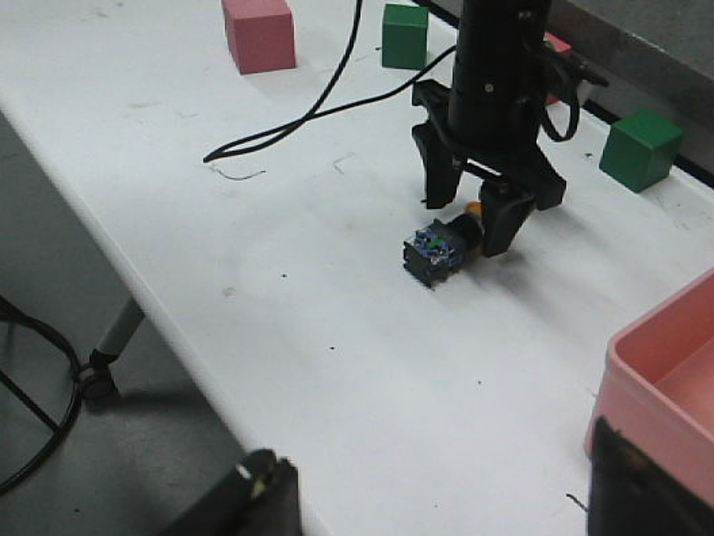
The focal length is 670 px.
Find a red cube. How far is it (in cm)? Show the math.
Position in the image: (260, 34)
Opposite edges: (228, 38), (293, 29)
Size in the image = √((293 - 228)² + (38 - 29)²) = 66 px
Real size ≈ 6.7 cm
Distance = focal length · real size / size in the image = 670 · 6.7 / 66 = 68.0 cm
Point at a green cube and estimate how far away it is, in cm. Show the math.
Position in the image: (642, 143)
Opposite edges: (623, 184), (657, 114)
Size in the image = √((657 - 623)² + (184 - 114)²) = 78 px
Real size ≈ 6.8 cm
Distance = focal length · real size / size in the image = 670 · 6.8 / 78 = 58.4 cm
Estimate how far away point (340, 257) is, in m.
0.541
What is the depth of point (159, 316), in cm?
49.1
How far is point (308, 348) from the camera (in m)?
0.479
